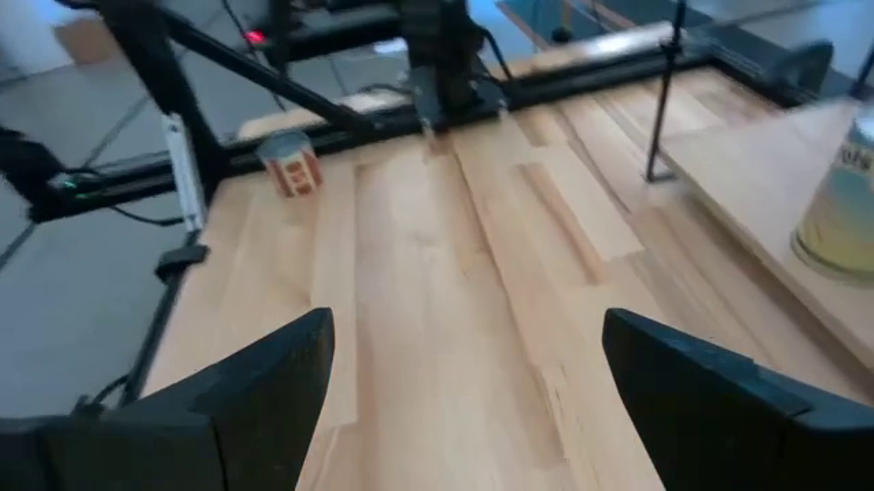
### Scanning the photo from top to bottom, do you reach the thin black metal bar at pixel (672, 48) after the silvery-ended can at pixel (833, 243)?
No

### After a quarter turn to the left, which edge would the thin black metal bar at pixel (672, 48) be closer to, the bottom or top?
Top

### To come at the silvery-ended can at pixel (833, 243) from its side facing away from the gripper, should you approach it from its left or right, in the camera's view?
Right

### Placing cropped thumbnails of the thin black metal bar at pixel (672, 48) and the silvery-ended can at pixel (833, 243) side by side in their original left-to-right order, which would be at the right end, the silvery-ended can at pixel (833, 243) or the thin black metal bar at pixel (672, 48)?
The silvery-ended can

